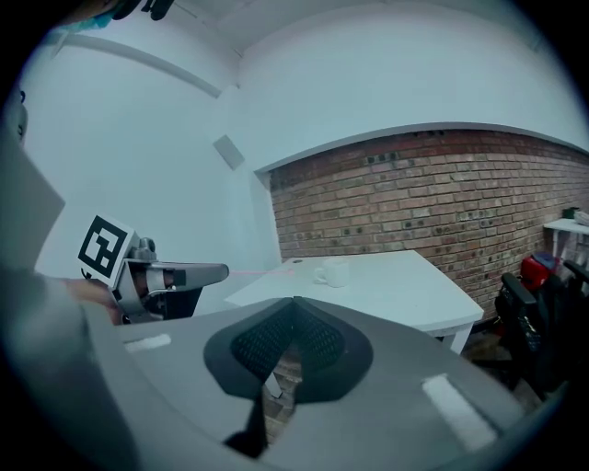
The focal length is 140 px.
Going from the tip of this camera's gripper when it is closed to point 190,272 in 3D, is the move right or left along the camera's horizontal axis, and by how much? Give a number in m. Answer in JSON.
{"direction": "left", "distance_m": 0.116}

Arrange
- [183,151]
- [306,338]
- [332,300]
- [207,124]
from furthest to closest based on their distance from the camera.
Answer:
[207,124] > [183,151] > [332,300] > [306,338]

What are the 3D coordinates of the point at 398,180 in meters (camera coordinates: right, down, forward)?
(0.599, -0.310, 0.673)

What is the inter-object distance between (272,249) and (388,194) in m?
0.86

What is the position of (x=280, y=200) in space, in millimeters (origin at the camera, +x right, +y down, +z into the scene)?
(-113, -258, 1035)

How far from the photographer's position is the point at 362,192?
77.7cm

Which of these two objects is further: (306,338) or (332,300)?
(332,300)

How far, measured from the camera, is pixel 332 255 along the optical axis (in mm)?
903

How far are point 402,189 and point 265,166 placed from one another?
0.88m

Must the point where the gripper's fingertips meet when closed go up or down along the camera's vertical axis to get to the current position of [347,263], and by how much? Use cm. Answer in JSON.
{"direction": "down", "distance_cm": 5.3}

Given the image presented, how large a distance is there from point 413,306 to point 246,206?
0.99 metres

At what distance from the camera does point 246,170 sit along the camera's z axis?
0.89 m

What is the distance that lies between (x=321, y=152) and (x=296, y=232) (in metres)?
0.58

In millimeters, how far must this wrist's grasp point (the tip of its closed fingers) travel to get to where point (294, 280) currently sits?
546

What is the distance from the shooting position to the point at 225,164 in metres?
0.88

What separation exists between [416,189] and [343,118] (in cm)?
57.8

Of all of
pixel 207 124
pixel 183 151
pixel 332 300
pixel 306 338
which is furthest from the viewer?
pixel 207 124

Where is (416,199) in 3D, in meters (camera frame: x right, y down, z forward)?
(0.698, -0.200, 0.638)

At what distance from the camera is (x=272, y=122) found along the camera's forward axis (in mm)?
805

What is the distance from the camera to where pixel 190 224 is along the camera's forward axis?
0.66 meters

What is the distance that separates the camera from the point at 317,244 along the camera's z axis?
944 mm

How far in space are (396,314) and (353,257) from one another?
1.794 feet

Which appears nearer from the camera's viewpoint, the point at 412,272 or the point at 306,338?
the point at 306,338

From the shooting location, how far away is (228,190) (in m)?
0.90

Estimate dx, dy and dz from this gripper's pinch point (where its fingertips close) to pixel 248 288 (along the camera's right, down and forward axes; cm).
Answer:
(-21.1, 19.9, 49.5)

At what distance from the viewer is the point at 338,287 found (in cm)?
48.2
